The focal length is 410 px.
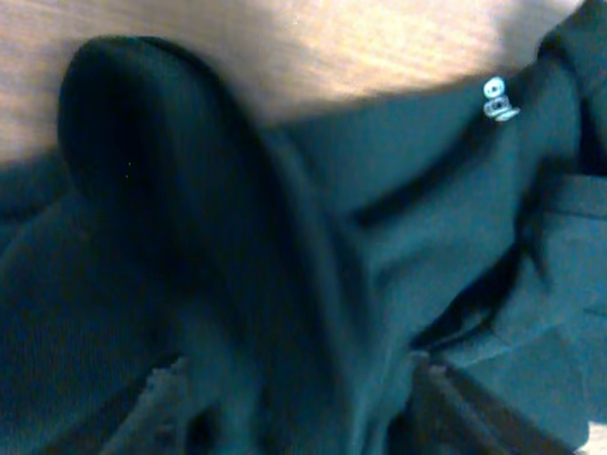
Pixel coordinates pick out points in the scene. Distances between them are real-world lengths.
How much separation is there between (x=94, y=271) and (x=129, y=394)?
0.226 feet

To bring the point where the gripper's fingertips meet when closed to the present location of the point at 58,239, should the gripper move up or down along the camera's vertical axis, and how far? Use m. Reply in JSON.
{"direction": "up", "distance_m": 0.030}

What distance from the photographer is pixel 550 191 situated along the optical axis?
157 millimetres

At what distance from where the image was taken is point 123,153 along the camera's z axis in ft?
0.43

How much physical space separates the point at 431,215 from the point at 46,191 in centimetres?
13.8

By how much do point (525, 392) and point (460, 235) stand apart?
0.09 m

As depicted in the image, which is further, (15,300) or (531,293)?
(531,293)

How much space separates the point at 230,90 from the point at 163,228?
0.206 feet

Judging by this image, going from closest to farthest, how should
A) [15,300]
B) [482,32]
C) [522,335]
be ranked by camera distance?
1. [15,300]
2. [522,335]
3. [482,32]

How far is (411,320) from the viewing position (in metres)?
0.16

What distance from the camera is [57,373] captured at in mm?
118

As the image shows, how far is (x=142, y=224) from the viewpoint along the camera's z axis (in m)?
0.13

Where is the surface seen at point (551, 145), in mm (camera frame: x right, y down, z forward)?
(102, -33, 168)

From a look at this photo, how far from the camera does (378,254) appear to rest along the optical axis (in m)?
0.16

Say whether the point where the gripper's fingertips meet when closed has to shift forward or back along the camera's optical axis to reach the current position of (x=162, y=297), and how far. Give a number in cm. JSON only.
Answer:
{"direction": "forward", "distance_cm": 3.6}

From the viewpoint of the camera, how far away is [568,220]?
0.15 metres

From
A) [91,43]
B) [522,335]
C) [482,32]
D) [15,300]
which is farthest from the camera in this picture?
[482,32]

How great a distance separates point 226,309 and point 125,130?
0.07 m

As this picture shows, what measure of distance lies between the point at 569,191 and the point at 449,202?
0.139 feet

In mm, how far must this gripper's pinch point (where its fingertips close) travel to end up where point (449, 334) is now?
91

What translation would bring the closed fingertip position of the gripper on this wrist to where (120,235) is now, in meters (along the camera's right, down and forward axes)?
(-0.057, -0.031, 0.036)

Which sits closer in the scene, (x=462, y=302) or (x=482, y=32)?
(x=462, y=302)

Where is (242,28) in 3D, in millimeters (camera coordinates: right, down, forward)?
(-25, -80, 163)

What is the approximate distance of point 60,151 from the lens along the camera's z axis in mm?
134

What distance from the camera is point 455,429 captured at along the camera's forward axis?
7.0 centimetres

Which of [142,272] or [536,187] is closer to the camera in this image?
[142,272]

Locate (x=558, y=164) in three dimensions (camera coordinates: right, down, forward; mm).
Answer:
(104, -26, 167)
